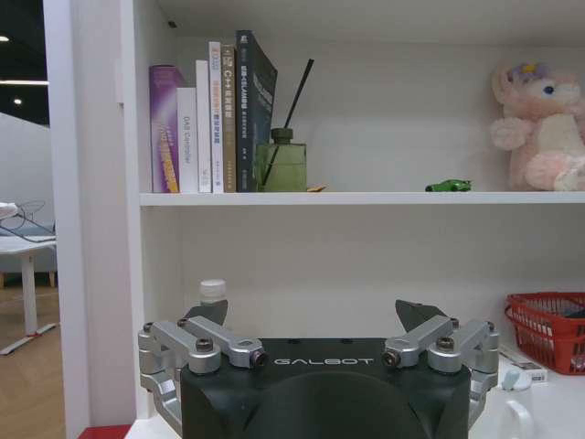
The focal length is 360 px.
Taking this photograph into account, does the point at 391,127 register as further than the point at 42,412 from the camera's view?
No

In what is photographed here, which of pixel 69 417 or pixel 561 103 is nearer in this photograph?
pixel 561 103

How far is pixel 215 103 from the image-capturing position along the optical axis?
0.576m

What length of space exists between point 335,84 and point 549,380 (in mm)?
715

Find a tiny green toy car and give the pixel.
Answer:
(448,186)

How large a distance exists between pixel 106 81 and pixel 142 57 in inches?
10.29

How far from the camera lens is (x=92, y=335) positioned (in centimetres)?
78.6

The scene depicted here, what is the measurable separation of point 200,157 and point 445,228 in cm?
55.7

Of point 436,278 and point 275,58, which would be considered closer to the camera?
point 275,58

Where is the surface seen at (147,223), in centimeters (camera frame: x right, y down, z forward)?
(-23.1, -0.2, 56.8)

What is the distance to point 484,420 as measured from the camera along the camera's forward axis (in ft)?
1.539

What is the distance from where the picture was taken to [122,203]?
770 mm

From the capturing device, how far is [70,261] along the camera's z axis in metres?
0.762

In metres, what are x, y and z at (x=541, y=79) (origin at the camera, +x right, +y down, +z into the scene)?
(0.496, -0.292, 0.714)

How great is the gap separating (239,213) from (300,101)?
0.896ft

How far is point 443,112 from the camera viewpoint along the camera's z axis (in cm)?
79.1

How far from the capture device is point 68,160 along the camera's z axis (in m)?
0.747

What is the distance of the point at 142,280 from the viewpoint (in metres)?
0.540
